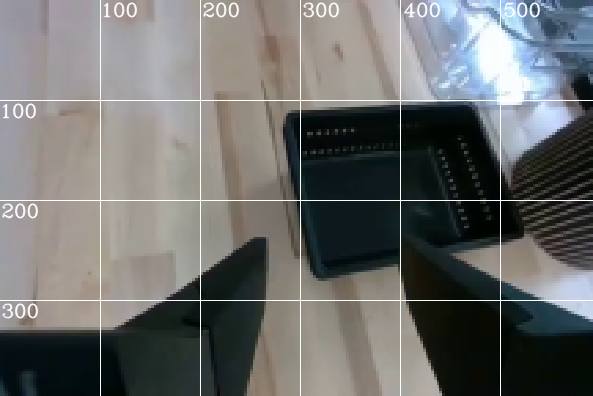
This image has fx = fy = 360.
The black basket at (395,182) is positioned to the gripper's right.
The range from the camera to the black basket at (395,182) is 299mm.
